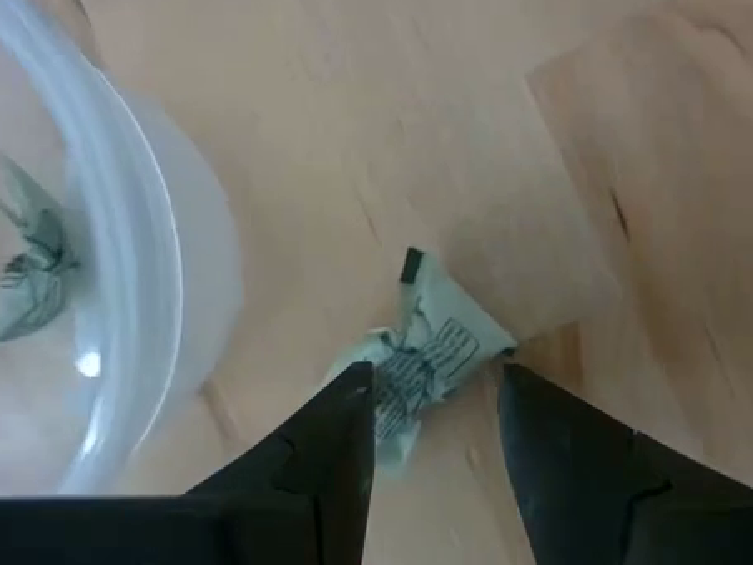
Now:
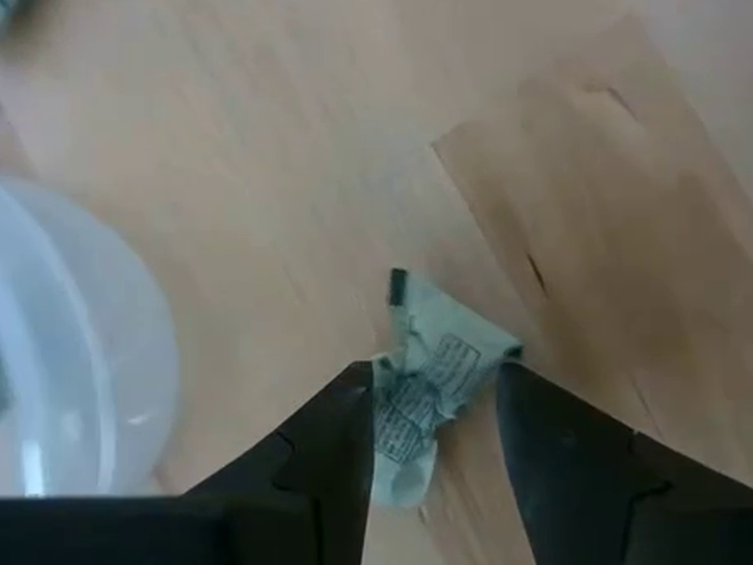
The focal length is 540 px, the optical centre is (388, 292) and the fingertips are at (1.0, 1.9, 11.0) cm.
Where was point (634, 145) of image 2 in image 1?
[741, 88]
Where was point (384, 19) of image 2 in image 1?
out of view
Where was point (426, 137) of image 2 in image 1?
[522, 67]
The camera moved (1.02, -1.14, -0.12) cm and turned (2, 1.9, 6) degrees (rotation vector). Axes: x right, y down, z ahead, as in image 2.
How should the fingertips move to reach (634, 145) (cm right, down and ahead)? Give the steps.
Same point in image 1: (741, 88)
Lens distortion: small
Without the rotation = (741, 88) rotated by (-2, -1.9, -6) degrees = (690, 80)
Disparity in y = 80 − 145 = -65 px
Pixels from centre = 80 − 292 = -212 px
Depth = (focal length × move down − pixels from centre × move ahead) / disparity = (540 × (-1.14) − (-212) × (-0.12)) / (-65) = (-615.6 − 25.44) / (-65) = -641.04 / (-65) = 9.9 cm
Right of the camera = (x − centre x) × depth / focal length = (634 − 388) × 9.9 / 540 = 4.5 cm
Down from the camera = (y − centre y) × depth / focal length = (145 − 292) × 9.9 / 540 = -2.7 cm
From the fingertips = (right, down, depth) − fingertips = (4.5, -2.7, 9.9) − (1.0, 1.9, 11.0) = (3.5, -4.6, -1.1) cm
Is that point where the fingertips would close? no
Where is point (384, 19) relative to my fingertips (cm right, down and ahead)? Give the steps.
Same point in image 1: out of view, so can't triangulate
Estimated depth ≈ 10.7 cm
Right of the camera = (x − centre x) × depth / focal length = (384 − 388) × 10.7 / 540 = -0.1 cm
Down from the camera = (y − centre y) × depth / focal length = (19 − 292) × 10.7 / 540 = -5.4 cm
From the fingertips = (right, down, depth) − fingertips = (-0.1, -5.4, 10.7) − (1.0, 1.9, 11.0) = (-1.1, -7.3, -0.3) cm
Is that point where the fingertips would close? no
